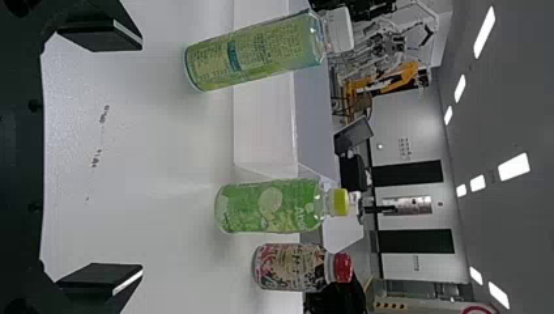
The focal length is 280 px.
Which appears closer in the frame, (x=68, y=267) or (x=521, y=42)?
(x=68, y=267)

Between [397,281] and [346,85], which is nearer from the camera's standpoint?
[346,85]

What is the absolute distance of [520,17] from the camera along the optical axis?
147.81 inches

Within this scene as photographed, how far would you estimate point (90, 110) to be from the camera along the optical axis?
0.671 feet

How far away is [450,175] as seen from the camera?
7.346m

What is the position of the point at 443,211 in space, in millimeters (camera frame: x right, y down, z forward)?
(4237, 1454, 7369)

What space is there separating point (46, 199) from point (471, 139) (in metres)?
7.024

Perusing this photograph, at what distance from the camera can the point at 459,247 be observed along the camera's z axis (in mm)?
7229

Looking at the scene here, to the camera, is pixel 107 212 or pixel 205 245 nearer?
pixel 107 212

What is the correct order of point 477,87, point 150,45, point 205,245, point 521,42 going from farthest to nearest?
point 477,87
point 521,42
point 205,245
point 150,45

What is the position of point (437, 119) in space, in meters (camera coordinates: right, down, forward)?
(4.025, -0.930, 7.302)

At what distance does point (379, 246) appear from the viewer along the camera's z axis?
314.07 inches

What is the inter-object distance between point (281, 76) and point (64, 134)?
0.806ft

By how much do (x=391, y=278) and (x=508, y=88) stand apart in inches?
225.69

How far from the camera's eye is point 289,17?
0.871 feet

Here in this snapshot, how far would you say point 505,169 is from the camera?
4.493 metres

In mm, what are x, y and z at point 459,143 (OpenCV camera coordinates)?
(4190, -292, 6641)

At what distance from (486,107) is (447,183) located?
113.56 inches

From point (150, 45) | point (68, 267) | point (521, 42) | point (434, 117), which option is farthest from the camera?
point (434, 117)

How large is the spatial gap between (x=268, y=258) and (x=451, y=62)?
782.4 cm

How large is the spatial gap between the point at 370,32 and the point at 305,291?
4.043 m

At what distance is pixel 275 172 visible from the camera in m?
0.406

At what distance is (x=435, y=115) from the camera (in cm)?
732.3
